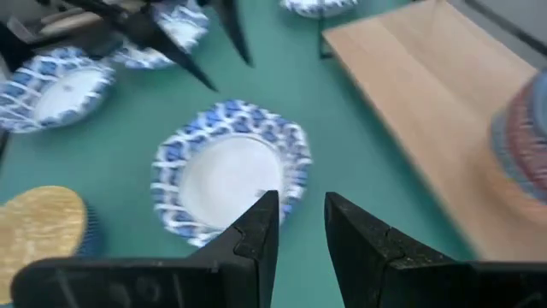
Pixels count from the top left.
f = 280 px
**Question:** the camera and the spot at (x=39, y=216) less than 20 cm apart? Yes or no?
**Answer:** no

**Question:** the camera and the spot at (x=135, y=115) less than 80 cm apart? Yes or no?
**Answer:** yes

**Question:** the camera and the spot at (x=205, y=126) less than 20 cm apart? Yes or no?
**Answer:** no

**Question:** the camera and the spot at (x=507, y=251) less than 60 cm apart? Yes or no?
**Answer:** yes

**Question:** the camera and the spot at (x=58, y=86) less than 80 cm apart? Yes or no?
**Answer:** yes

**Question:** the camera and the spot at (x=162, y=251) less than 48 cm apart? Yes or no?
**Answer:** yes

